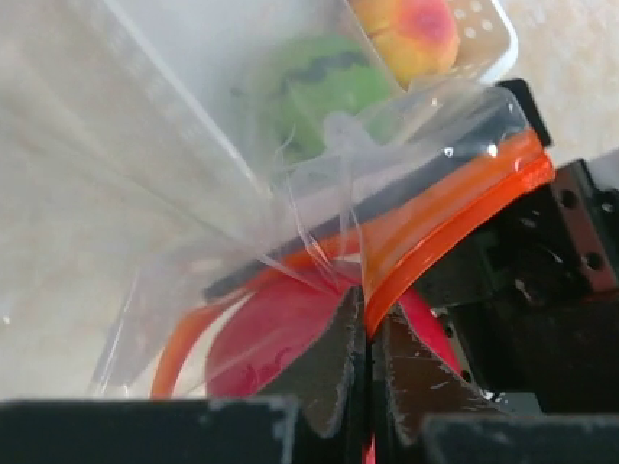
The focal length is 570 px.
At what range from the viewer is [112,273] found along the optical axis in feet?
1.113

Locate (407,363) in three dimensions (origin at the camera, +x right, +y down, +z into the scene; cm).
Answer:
(1.6, 2.2, 9.3)

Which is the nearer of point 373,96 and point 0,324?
point 0,324

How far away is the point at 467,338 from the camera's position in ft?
0.717

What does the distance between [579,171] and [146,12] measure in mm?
278

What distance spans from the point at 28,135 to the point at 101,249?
2.86 inches

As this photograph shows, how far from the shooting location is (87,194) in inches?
13.15

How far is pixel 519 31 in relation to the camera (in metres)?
0.475

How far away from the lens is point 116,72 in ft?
1.115

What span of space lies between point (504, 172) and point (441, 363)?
2.37 inches

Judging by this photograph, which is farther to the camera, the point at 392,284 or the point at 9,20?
the point at 9,20

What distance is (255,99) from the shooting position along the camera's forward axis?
1.219 ft

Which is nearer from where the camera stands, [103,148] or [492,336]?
[492,336]

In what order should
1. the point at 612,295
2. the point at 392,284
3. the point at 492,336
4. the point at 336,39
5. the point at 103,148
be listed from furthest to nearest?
the point at 336,39, the point at 103,148, the point at 492,336, the point at 612,295, the point at 392,284

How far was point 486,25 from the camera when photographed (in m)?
0.369

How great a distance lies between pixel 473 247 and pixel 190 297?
21.1 cm

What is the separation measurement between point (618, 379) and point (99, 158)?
0.289 meters

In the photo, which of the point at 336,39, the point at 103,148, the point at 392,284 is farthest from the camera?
the point at 336,39

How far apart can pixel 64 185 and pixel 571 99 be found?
0.431 m

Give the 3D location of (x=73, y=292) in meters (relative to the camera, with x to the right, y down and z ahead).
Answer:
(-0.132, 0.034, 0.331)

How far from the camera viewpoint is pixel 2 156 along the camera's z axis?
0.316 meters

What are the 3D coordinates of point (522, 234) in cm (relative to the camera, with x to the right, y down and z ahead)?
(7.4, 0.1, 19.1)

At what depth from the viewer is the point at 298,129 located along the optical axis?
368 millimetres
